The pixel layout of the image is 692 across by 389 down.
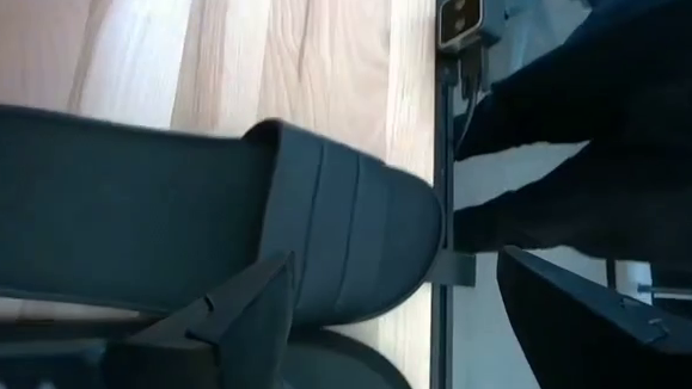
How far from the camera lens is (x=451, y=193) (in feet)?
0.931

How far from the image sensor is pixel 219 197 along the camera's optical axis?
0.197m

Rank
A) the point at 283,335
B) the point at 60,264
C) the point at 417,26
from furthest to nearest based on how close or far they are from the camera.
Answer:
the point at 417,26
the point at 60,264
the point at 283,335

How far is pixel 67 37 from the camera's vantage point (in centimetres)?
20.1

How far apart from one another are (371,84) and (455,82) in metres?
0.072

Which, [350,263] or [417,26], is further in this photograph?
[417,26]

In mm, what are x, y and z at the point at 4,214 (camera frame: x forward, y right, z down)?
(160, -137, 8)

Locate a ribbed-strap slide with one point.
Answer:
(300, 223)

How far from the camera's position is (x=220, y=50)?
0.233m

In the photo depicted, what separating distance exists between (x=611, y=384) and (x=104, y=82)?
0.240 meters

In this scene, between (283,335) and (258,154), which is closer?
(283,335)

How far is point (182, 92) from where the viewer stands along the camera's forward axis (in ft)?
0.721

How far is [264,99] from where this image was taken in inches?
9.43

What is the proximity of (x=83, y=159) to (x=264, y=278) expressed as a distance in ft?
0.462

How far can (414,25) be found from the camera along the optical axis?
1.009ft

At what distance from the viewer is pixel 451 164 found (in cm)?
29.2

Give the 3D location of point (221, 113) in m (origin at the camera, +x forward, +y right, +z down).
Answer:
(0.227, -0.072, -0.047)

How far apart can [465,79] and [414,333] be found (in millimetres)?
192
